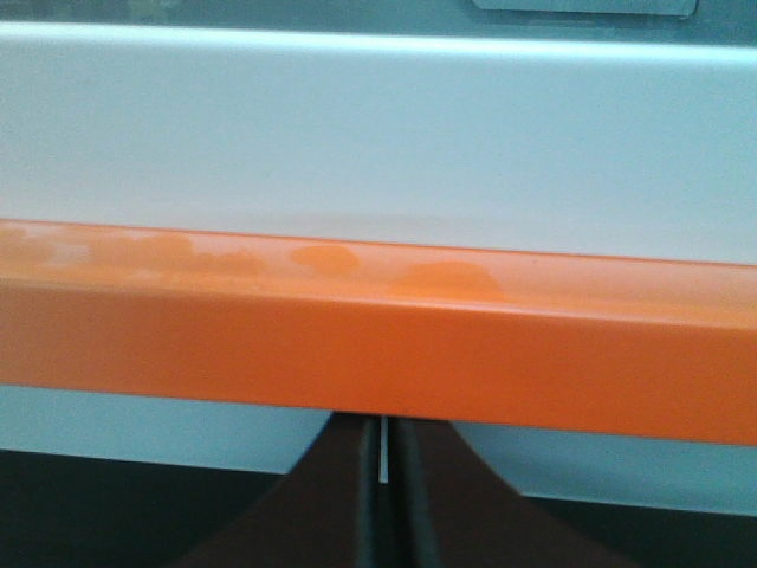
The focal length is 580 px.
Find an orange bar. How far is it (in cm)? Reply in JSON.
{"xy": [589, 343], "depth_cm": 8.8}
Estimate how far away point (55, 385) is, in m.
0.101
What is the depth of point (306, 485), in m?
0.075
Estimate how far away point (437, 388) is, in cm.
9.4
